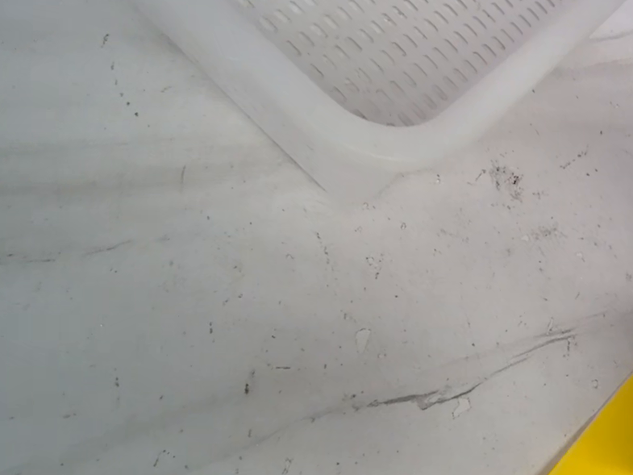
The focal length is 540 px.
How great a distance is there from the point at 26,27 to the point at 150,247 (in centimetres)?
11.4

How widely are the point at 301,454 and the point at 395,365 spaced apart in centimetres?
5.5

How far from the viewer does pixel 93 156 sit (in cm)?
28.6

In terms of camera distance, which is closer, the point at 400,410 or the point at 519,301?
the point at 400,410

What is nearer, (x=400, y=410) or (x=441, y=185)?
(x=400, y=410)

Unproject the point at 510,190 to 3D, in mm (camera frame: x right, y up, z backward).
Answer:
(108, 26, -298)

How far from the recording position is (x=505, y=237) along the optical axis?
0.937 feet

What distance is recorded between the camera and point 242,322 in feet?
0.844

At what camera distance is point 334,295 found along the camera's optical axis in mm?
265

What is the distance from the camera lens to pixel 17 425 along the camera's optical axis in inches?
9.31

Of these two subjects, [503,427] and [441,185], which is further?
[441,185]

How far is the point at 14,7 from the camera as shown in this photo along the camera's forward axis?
31.5cm

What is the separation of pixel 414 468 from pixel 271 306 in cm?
9.4

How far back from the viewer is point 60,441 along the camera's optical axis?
234 mm

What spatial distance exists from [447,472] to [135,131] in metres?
0.203

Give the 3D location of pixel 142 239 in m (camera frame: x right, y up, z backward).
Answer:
(-0.070, -0.004, -0.271)

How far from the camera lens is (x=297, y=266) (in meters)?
0.270

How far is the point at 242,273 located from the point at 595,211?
198 mm

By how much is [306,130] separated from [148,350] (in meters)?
0.121

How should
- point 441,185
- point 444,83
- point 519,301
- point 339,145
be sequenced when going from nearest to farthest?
point 339,145 < point 519,301 < point 441,185 < point 444,83

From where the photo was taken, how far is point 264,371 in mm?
249

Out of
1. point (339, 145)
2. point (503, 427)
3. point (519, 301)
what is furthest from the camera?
point (519, 301)

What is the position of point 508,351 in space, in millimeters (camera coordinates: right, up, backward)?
(95, -53, -258)
